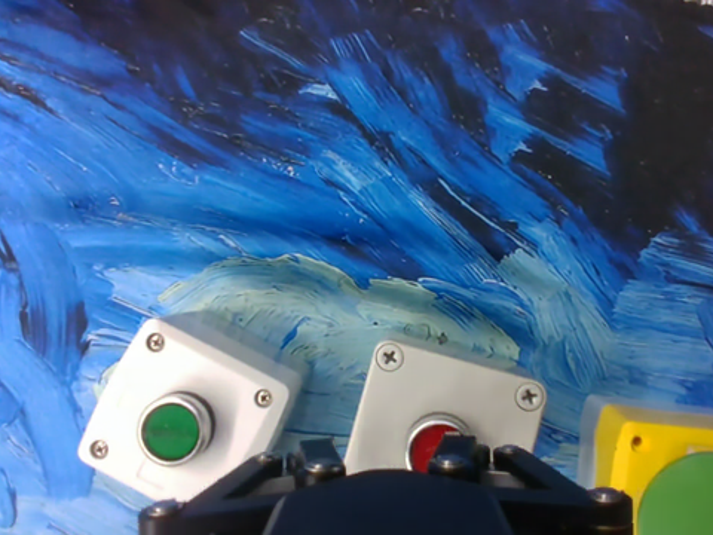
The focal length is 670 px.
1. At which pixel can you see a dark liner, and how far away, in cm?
No dark liner in view, so I can't say.
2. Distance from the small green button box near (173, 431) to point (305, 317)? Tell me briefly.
Best guess: 10.0 centimetres.
